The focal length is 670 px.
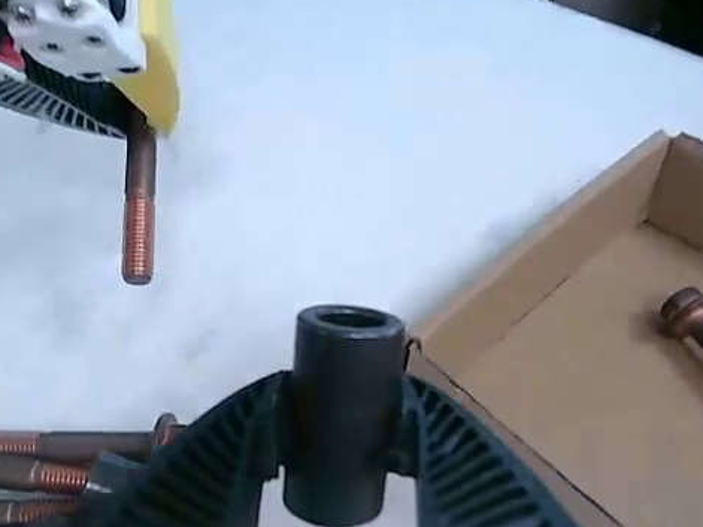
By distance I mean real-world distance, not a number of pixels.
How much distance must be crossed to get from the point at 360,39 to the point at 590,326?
22.2 cm

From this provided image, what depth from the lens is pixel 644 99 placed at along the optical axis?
0.362 metres

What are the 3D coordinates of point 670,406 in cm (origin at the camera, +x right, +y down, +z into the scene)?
(10.8, 4.9, 22.7)

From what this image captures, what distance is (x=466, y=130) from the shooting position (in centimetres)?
33.4

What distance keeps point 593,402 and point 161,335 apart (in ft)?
0.494

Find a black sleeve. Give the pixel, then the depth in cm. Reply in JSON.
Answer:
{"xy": [345, 348], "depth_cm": 11.9}

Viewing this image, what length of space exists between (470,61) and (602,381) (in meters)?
0.213

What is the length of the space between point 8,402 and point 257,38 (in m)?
0.247

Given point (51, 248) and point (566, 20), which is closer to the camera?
point (51, 248)

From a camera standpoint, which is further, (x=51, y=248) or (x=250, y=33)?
(x=250, y=33)

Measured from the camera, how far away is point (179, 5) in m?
0.407

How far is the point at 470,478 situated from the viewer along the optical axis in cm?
10.2

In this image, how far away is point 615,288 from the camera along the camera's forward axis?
0.860 ft

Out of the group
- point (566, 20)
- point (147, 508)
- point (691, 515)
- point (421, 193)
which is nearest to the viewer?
point (147, 508)

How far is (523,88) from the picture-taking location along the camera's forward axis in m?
0.363

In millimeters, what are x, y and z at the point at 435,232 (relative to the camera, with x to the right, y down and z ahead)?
(35, -13, 281)

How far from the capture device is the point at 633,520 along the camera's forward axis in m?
0.199

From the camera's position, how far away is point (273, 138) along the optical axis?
1.052 feet
